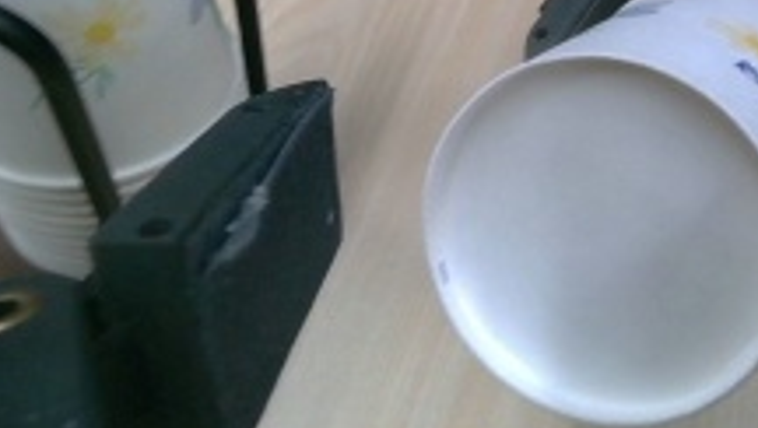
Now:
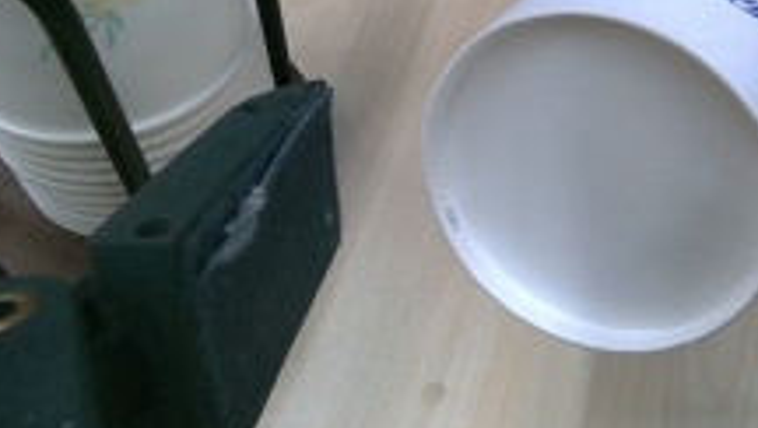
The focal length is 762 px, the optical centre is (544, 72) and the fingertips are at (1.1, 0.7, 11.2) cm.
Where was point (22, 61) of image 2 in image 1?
[13, 109]
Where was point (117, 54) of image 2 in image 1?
[105, 105]
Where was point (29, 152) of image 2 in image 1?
[12, 194]
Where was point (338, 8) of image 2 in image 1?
[321, 57]
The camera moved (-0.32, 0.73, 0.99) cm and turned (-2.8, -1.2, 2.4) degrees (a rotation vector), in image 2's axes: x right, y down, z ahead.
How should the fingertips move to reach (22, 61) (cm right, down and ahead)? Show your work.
In image 1: (13, 109)
Lens distortion: small
Without the rotation = (13, 109) rotated by (2.8, 1.2, -2.4) degrees = (39, 93)
Parallax in y = 93 - 61 = 32 px
Pixels from centre = 93 - 72 = 21 px
Depth = (focal length * move down - pixels from centre * move ahead) / parallax = (762 * 0.73 - 21 * 0.99) / 32 = (556.26 - 20.79) / 32 = 535.47 / 32 = 16.7 cm
Right of the camera: about -11.6 cm
Down from the camera: about -0.2 cm
Offset = (right, down, depth) - fingertips = (-11.6, -0.2, 16.7) - (1.1, 0.7, 11.2) = (-12.7, -0.9, 5.5) cm
Is that point where the fingertips would close? no
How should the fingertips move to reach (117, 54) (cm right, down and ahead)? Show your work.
In image 1: (105, 105)
Lens distortion: small
Without the rotation = (105, 105) rotated by (2.8, 1.2, -2.4) degrees = (128, 85)
Parallax in y = 85 - 54 = 31 px
Pixels from centre = 85 - 72 = 13 px
Depth = (focal length * move down - pixels from centre * move ahead) / parallax = (762 * 0.73 - 13 * 0.99) / 31 = (556.26 - 12.87) / 31 = 543.39 / 31 = 17.5 cm
Right of the camera = (x - centre x) * depth / focal length = (117 - 544) * 17.5 / 762 = -9.8 cm
Down from the camera = (y - centre y) * depth / focal length = (54 - 72) * 17.5 / 762 = -0.4 cm
Offset = (right, down, depth) - fingertips = (-9.8, -0.4, 17.5) - (1.1, 0.7, 11.2) = (-10.9, -1.1, 6.3) cm
Is that point where the fingertips would close? no
